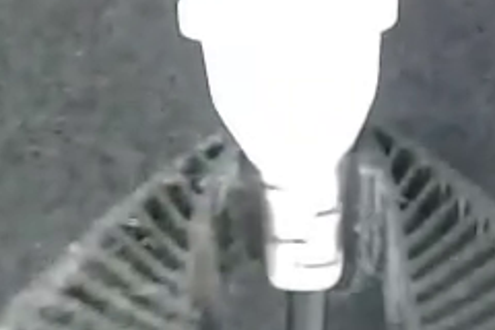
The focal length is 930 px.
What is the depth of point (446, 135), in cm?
15.5
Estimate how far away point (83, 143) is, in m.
0.151
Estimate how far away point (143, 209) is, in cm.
10.8
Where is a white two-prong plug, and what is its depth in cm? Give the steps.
Pixel: (289, 44)
Endpoints: (204, 49), (376, 86)
Size in pixels = √((376 − 204)² + (86 − 49)²) = 176 px
Real size ≈ 2.2 cm
Depth = focal length × real size ÷ size in pixels = 930 × 2.2 ÷ 176 = 11.6 cm
